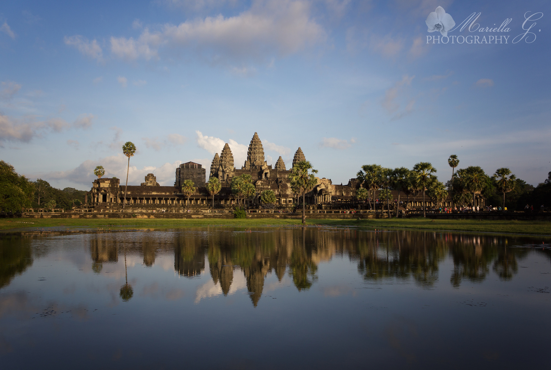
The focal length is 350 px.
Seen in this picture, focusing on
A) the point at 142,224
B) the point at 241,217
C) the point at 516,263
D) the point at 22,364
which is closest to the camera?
the point at 22,364

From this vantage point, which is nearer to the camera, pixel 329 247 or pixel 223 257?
pixel 223 257

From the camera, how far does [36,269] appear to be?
46.3 ft

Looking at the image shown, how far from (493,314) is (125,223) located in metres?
45.2

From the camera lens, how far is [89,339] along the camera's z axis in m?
6.99

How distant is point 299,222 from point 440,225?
19599 millimetres

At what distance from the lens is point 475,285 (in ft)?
37.7

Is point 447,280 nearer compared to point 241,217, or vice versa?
point 447,280

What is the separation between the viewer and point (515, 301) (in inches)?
378

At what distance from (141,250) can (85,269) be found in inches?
225

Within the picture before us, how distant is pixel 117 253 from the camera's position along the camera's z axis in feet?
61.2

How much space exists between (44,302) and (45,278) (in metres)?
3.43

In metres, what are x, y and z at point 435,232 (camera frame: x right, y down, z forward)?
(14.79, 4.43, 32.91)

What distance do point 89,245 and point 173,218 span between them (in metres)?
35.5

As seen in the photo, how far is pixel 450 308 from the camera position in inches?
354

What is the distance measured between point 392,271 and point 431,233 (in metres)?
21.0

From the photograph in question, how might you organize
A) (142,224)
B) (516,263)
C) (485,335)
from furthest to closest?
(142,224), (516,263), (485,335)

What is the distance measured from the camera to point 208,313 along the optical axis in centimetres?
859

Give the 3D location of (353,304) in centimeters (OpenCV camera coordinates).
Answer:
(210, 319, 951)

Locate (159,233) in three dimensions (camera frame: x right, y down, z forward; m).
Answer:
(-10.23, 4.29, 31.20)

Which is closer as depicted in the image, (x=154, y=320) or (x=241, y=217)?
(x=154, y=320)

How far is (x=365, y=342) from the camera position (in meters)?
6.93

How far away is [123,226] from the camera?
41938 millimetres
